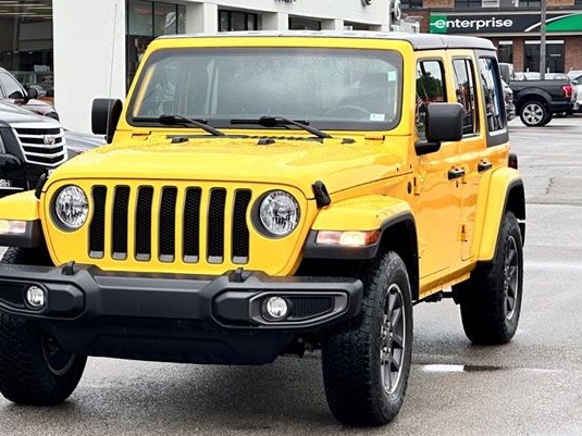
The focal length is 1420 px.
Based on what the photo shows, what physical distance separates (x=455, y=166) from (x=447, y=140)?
30.7 inches

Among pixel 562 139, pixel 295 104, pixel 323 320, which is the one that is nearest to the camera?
pixel 323 320

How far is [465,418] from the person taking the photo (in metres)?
7.05

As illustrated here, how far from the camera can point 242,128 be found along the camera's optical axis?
7.60 meters

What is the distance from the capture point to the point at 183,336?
20.7 feet

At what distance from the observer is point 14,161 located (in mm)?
16550

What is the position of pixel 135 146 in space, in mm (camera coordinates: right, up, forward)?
(-807, 372, 7335)

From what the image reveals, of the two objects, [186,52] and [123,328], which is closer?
[123,328]

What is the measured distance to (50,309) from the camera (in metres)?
6.34

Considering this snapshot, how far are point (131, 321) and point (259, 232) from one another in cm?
70

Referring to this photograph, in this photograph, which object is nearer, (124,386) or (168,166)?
(168,166)

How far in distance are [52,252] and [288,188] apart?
119 cm

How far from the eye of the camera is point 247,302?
6.12 metres

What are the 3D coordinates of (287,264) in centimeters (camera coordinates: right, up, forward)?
(-1, -21, 635)

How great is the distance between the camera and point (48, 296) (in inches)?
250

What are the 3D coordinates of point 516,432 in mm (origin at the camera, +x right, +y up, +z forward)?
(1075, -1023, 6761)

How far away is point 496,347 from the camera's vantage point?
9.06 meters

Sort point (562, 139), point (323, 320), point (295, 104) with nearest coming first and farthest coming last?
point (323, 320)
point (295, 104)
point (562, 139)

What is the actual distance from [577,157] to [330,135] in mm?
23094

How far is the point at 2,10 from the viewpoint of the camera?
32.6 m

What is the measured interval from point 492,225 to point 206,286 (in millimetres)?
2975

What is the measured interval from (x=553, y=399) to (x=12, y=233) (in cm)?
296
